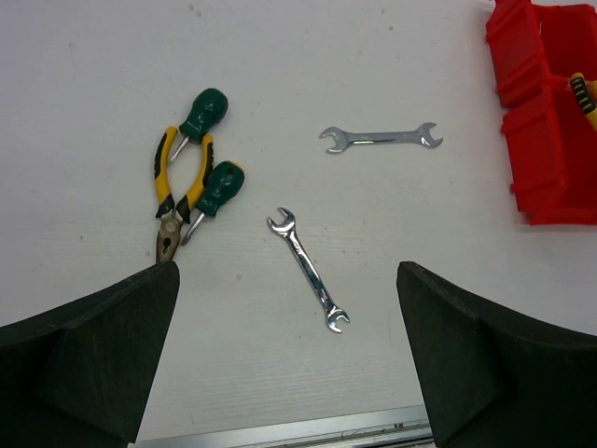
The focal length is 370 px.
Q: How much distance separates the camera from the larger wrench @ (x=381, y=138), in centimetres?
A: about 45.6 cm
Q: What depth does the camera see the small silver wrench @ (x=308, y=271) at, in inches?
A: about 15.5 in
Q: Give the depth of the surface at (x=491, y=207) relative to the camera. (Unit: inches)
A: about 19.2 in
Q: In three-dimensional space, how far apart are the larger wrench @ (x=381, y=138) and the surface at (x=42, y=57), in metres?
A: about 0.376 m
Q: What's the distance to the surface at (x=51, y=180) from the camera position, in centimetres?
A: about 34.1 cm
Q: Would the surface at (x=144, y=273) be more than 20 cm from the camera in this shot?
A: nope
